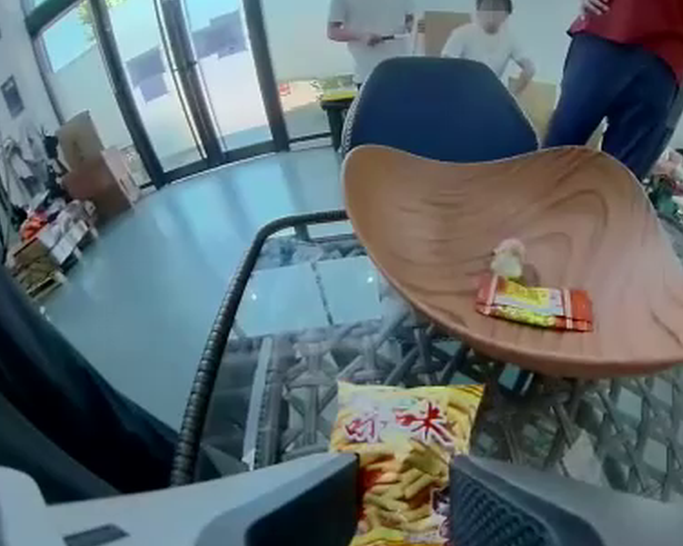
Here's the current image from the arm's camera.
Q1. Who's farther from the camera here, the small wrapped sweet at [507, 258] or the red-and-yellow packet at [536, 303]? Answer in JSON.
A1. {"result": "small wrapped sweet"}

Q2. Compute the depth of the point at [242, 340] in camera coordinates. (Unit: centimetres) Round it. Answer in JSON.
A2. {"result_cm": 22}

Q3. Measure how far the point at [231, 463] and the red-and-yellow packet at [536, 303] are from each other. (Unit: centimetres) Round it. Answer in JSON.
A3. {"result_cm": 23}

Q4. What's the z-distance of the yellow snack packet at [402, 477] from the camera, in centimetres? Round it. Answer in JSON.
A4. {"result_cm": 8}

